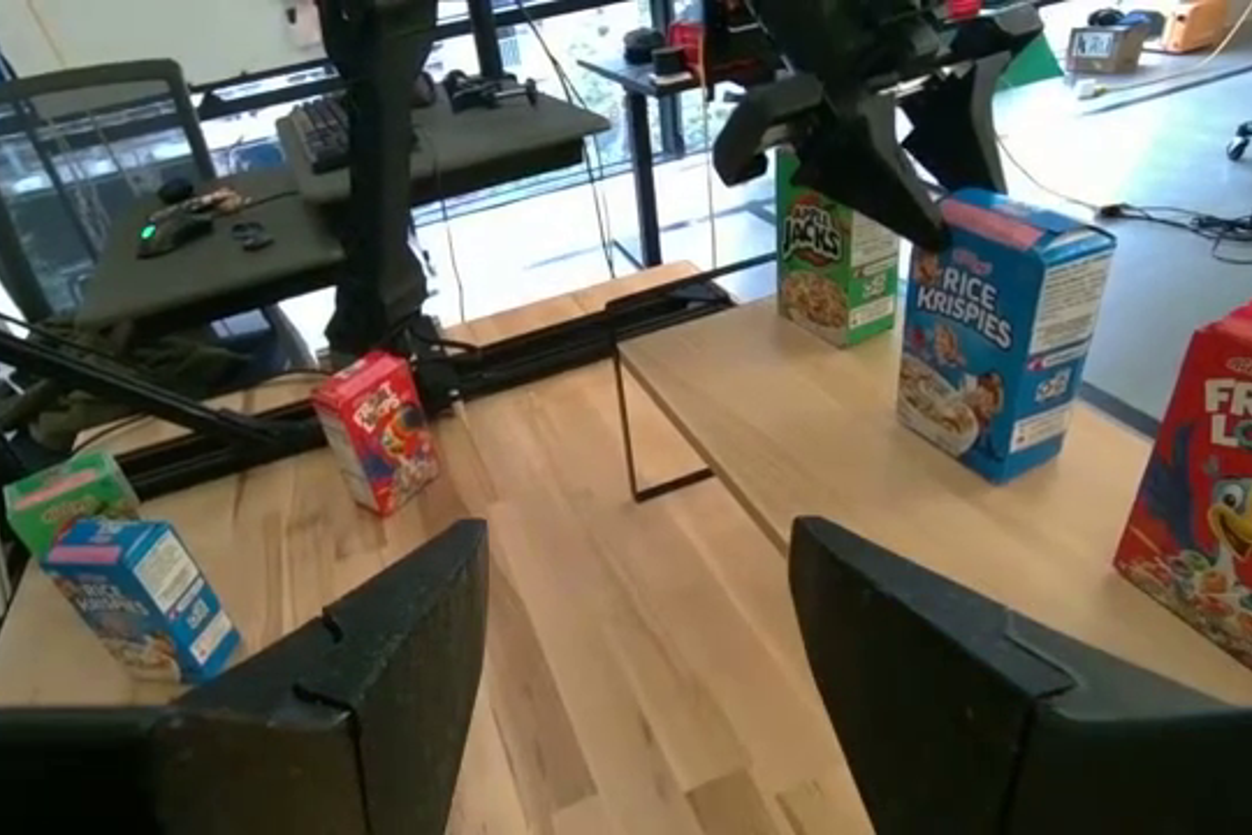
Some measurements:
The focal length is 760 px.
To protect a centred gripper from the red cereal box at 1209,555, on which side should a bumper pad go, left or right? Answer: right
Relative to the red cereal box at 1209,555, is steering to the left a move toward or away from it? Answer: away from
